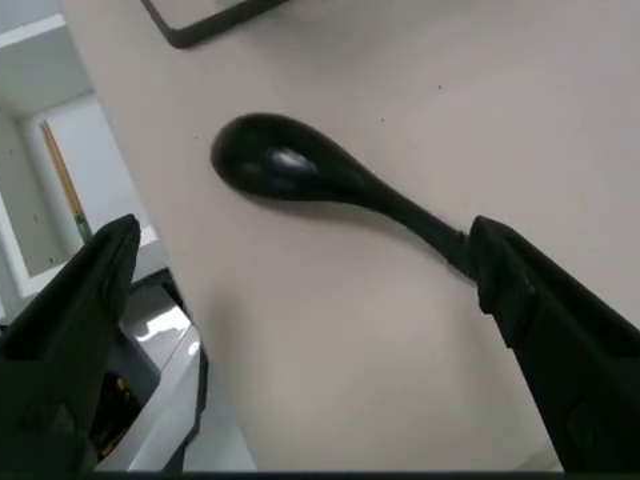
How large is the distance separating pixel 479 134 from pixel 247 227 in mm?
120

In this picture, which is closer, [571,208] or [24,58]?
[571,208]

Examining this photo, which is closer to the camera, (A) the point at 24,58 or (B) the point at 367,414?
(B) the point at 367,414

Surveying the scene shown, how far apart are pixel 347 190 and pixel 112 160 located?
55.1 centimetres

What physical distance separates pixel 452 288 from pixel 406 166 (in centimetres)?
6.0

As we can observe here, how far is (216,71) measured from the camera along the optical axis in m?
0.207

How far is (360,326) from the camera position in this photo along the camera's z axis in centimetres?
18.8

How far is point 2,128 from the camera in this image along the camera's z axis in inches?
20.85

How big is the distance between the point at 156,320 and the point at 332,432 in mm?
574

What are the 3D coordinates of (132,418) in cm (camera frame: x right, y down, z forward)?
(-32.6, 31.0, 72.1)

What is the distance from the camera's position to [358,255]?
0.640 feet

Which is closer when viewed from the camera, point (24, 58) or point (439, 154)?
point (439, 154)

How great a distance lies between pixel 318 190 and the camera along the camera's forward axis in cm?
17.6

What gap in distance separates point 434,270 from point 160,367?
0.593 meters

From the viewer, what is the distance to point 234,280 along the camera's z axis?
18.5cm

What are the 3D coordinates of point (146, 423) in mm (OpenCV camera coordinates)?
(-270, 284, 645)

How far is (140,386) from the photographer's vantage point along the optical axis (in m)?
0.677

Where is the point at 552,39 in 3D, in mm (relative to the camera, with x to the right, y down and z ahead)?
(119, -103, 236)

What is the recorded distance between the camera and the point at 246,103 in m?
0.205

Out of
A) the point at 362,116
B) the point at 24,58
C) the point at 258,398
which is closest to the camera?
the point at 258,398

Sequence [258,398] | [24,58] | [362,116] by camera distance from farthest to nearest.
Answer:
[24,58] > [362,116] > [258,398]

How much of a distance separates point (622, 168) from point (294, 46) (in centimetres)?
16.9

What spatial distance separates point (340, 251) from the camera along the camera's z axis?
19.4 cm
